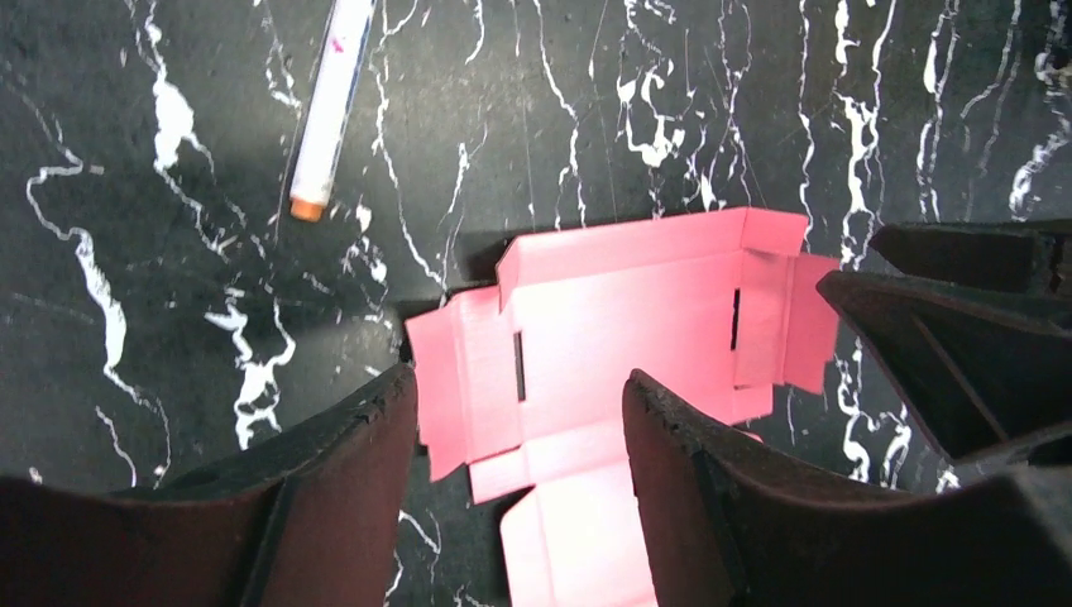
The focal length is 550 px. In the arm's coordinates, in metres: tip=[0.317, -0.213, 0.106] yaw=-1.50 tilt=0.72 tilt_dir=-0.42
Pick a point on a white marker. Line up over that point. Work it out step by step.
White marker: pixel (317, 163)
Going straight down, the gripper lands at: (441, 304)
Gap right in the image: about -0.043 m
Gap up in the image: about 0.055 m
Image right, in the arm's axes = (cos(yaw), sin(yaw)) = (cos(-1.50), sin(-1.50)) = (0.071, -0.997)
Image up, in the arm's axes = (-sin(yaw), cos(yaw)) = (0.997, 0.071)
Move = gap right * image right + gap up * image up = -0.043 * (0.071, -0.997) + 0.055 * (0.997, 0.071) = (0.052, 0.047) m
New position = tip + move = (0.317, -0.213) + (0.052, 0.047) = (0.369, -0.166) m
Length of the move = sqrt(0.052^2 + 0.047^2) = 0.070 m
Already lined up (within 0.02 m)? 0.070 >= 0.02, so no
